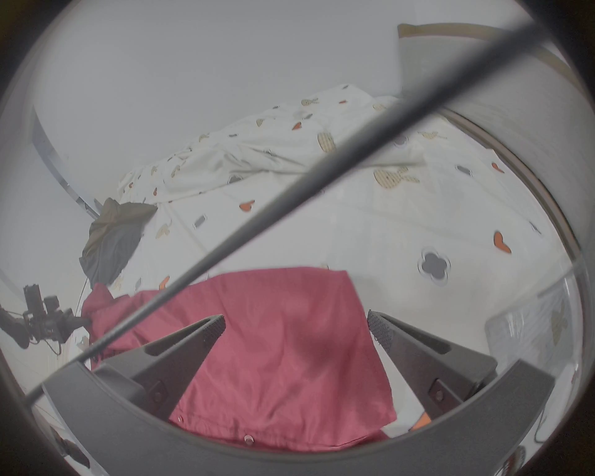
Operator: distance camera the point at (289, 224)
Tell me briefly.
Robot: It's roughly 26.7 centimeters from the lens.
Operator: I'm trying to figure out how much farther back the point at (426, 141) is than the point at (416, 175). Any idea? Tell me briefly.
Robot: The point at (426, 141) sits 5.2 centimeters further back.
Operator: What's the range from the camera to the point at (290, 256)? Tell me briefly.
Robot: That's 23.2 centimeters.
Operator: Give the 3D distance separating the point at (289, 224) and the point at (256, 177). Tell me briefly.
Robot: They're about 20.4 centimeters apart.
